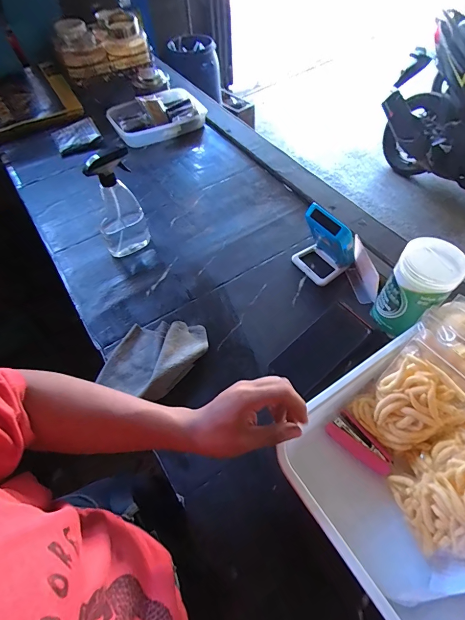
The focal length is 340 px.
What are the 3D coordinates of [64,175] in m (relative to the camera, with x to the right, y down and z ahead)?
(-0.458, -0.369, 0.923)

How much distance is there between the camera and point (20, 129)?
1.038m

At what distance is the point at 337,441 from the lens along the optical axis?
0.510 metres

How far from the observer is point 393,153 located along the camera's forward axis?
222.4 centimetres

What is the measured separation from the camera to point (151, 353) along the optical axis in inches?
24.13

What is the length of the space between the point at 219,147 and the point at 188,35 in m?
1.975

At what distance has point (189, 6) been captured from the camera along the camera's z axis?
85.08 inches

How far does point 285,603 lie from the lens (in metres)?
0.427

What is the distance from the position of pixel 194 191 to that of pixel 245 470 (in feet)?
2.189

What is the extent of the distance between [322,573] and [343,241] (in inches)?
19.84

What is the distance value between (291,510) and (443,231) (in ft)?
6.742

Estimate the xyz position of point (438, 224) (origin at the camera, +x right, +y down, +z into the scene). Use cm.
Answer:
(123.7, -51.6, 202.9)

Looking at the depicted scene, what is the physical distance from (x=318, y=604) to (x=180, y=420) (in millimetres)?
290

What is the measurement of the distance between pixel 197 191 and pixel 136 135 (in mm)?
268

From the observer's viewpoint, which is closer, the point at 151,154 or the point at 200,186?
the point at 200,186

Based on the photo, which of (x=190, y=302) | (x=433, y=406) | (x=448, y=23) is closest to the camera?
(x=433, y=406)

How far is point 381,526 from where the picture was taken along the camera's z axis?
1.493 feet

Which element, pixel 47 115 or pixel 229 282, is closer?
pixel 229 282

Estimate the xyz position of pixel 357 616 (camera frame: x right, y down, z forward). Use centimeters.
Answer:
(15.1, 37.2, 41.0)

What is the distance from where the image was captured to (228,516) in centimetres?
47.7

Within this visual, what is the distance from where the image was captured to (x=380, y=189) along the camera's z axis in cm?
228.7

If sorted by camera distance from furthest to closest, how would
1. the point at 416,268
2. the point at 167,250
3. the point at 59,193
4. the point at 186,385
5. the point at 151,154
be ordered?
the point at 151,154 > the point at 59,193 > the point at 167,250 > the point at 186,385 > the point at 416,268

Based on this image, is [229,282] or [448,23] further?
[448,23]
